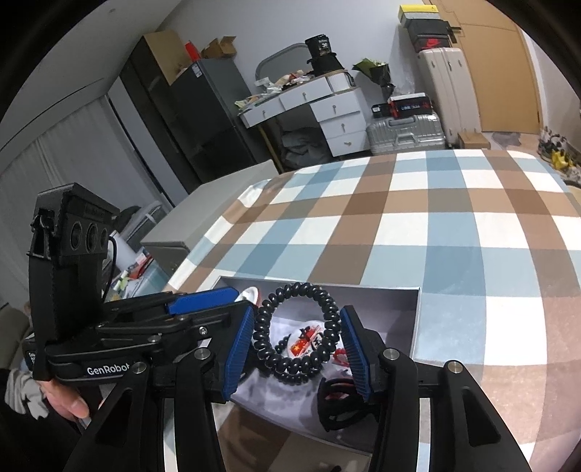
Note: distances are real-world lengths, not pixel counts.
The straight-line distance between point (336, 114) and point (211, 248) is 140.0cm.
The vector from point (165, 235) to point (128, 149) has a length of 302.1cm.
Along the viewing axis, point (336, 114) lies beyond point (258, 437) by 121.1cm.
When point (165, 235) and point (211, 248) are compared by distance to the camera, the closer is point (211, 248).
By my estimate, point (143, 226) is 138.4cm from the camera.
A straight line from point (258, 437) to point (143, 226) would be 171.3cm long.
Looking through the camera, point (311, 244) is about 30.3cm away.
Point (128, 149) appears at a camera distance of 225.8cm.
